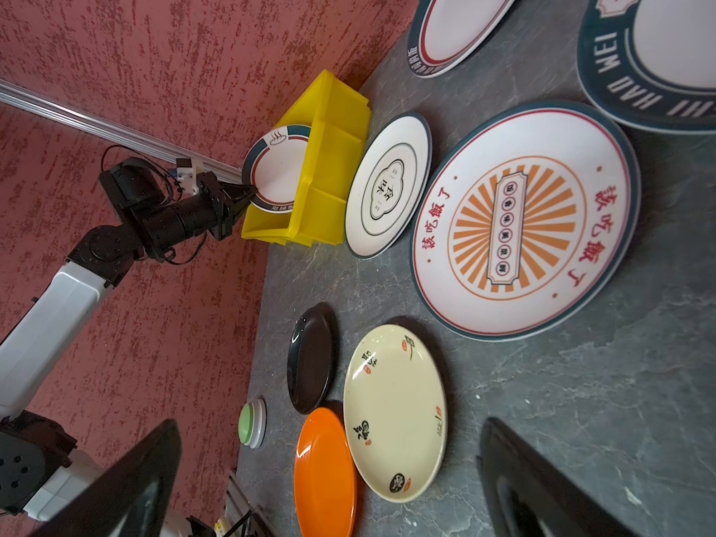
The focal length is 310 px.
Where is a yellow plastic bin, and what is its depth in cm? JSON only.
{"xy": [331, 108], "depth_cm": 46.5}
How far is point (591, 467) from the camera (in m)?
0.178
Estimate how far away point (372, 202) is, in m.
0.436
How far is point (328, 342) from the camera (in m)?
0.442
